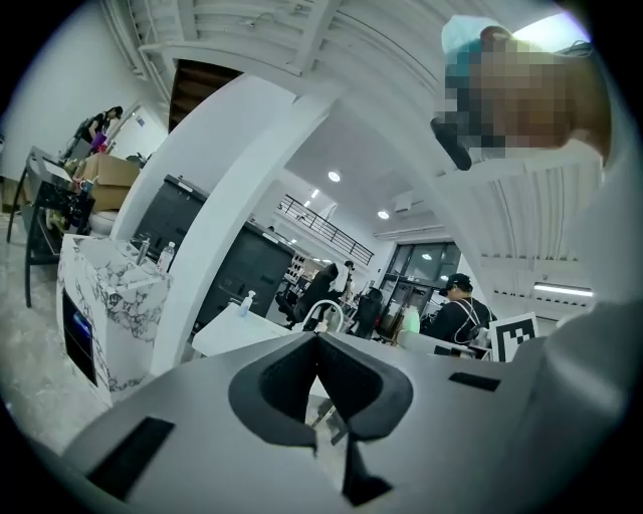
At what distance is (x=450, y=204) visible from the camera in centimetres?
145.5

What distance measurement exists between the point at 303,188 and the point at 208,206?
658.5cm

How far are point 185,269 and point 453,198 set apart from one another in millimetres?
2636

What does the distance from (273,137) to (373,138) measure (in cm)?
102.0

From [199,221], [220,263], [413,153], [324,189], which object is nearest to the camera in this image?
[199,221]

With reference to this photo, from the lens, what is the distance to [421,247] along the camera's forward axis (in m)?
5.833

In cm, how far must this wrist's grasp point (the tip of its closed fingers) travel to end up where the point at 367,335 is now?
194.2

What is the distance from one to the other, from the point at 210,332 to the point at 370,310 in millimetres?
1732

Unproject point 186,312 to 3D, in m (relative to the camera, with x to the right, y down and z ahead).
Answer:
(-0.771, 0.321, 0.679)

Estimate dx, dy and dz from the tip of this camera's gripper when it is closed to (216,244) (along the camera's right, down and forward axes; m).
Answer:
(-0.574, -0.124, 0.625)

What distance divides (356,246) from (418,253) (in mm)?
2870

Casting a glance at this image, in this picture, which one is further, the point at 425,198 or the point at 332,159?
the point at 332,159

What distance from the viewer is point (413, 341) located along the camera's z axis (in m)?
0.166

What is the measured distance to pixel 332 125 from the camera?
154.70 inches

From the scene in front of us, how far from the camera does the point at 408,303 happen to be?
5.224 metres

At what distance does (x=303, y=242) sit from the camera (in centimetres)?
667.5

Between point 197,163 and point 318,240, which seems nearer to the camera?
point 197,163

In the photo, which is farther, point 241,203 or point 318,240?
point 318,240

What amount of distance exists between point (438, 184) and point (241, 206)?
1995mm

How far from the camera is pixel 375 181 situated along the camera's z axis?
5.137 metres

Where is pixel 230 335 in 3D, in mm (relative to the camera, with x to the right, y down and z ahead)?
(-385, 340, 556)

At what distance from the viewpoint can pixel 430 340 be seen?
5.84 inches

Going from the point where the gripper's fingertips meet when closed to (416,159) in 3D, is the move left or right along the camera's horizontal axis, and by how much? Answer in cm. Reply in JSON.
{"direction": "right", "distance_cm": 99.0}

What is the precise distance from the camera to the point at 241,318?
2.478ft

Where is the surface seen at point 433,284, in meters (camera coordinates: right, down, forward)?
(4.092, 0.989, 4.686)

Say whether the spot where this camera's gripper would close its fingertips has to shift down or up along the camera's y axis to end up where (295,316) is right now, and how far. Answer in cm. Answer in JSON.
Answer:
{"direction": "down", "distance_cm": 57.4}

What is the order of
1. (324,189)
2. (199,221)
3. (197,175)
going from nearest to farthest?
(199,221) < (197,175) < (324,189)
